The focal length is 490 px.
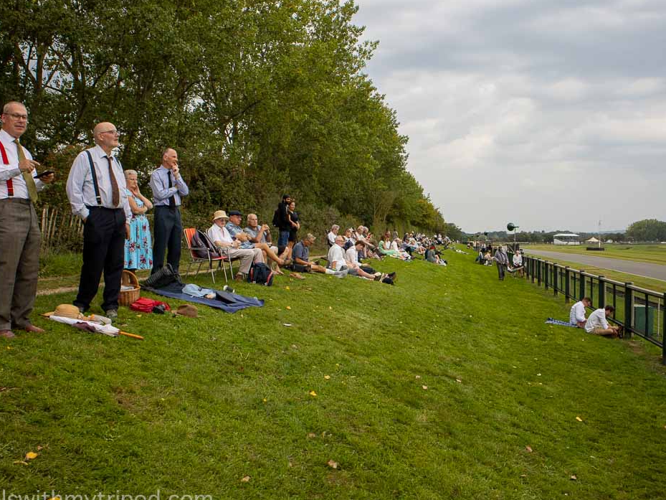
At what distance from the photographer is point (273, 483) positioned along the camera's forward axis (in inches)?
157

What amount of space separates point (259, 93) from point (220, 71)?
155 inches

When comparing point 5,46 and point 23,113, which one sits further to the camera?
point 5,46

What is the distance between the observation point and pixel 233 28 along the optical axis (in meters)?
19.1

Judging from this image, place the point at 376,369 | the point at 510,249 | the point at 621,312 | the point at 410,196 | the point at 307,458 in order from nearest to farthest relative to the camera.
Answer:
the point at 307,458
the point at 376,369
the point at 621,312
the point at 510,249
the point at 410,196

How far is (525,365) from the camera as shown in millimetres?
9775

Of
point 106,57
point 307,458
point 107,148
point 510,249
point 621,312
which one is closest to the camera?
point 307,458

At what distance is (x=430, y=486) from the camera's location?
4.56 metres

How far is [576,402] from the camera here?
7918 mm

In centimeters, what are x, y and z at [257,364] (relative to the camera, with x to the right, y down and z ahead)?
(-94, 141, 613)

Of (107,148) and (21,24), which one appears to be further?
(21,24)

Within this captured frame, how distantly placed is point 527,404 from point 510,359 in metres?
2.69

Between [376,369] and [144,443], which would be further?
[376,369]

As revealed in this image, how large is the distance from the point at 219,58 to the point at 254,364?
51.9 ft

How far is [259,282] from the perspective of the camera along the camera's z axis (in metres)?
10.7

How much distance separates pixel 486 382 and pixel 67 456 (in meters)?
6.36

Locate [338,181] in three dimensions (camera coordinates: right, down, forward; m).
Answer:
(0.47, -5.41, 38.74)

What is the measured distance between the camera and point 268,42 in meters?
25.0

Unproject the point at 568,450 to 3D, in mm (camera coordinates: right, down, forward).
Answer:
(2921, 2484, 6053)

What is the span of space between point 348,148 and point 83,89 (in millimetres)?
18666

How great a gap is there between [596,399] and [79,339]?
25.5 feet

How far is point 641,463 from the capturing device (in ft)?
19.4

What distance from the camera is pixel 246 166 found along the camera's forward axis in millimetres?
24930
